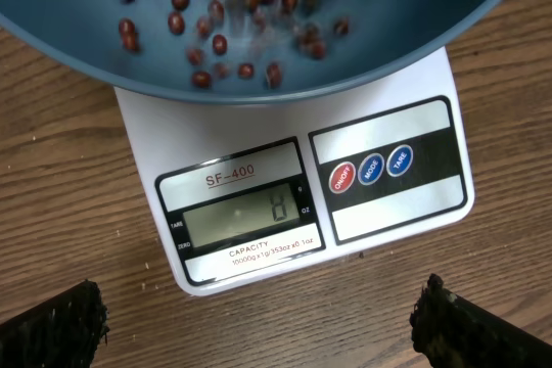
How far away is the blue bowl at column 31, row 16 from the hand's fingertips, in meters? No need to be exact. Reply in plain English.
The blue bowl lies roughly 0.10 meters from the fingertips.
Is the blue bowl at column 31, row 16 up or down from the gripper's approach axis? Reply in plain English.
In gripper coordinates, pointing straight at the blue bowl at column 31, row 16 requires the gripper to move up.
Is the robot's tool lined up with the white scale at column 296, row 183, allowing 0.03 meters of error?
Yes.
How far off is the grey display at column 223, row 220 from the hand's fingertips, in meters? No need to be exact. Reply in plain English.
The separation between the fingertips and the grey display at column 223, row 220 measures 0.07 meters.
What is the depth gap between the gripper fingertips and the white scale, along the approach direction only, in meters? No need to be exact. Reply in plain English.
The approach-axis offset between the TCP and the white scale is 0.07 meters.
